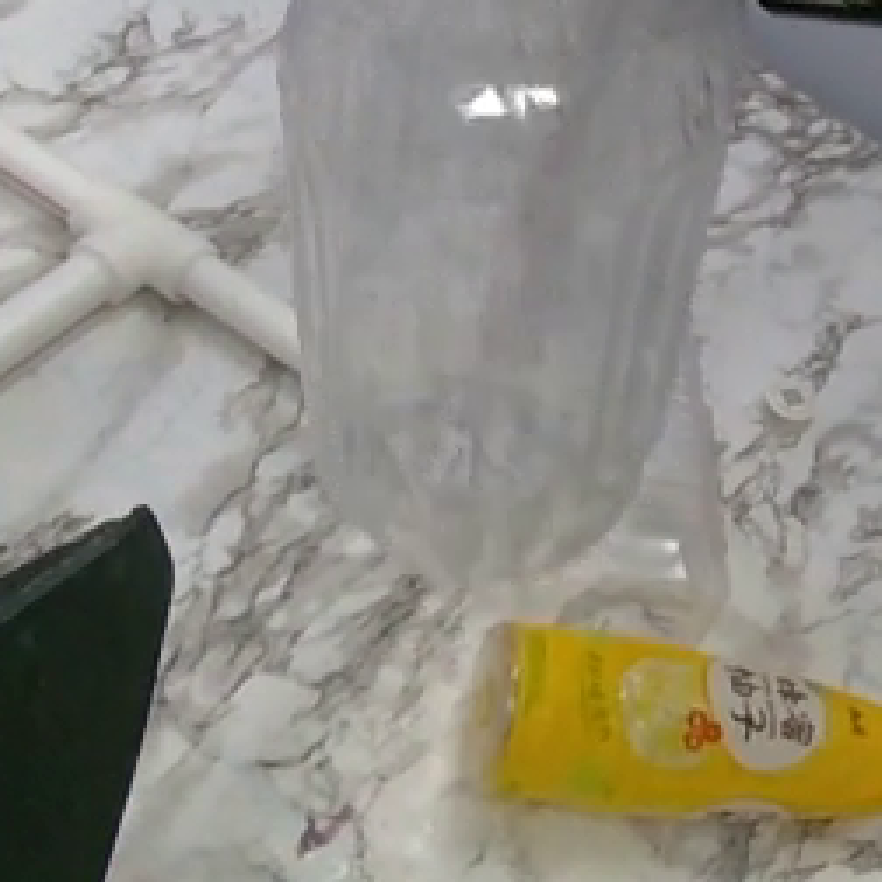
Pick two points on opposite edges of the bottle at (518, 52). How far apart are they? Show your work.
True size: about 5.7 cm
Opposite edges: (281, 55), (746, 51)
Size in the image = sqrt((746 - 281)^2 + (55 - 51)^2) = 465 px
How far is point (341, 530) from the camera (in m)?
0.613
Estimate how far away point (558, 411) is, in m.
0.188
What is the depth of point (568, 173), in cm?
16.4
